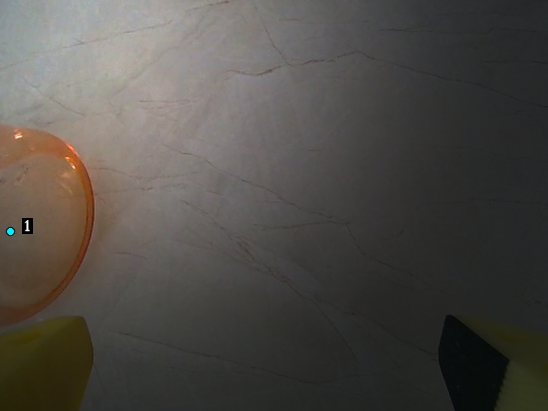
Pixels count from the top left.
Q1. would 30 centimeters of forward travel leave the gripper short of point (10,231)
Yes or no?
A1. No

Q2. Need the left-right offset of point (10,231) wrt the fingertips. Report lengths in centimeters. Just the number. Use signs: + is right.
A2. -14.3

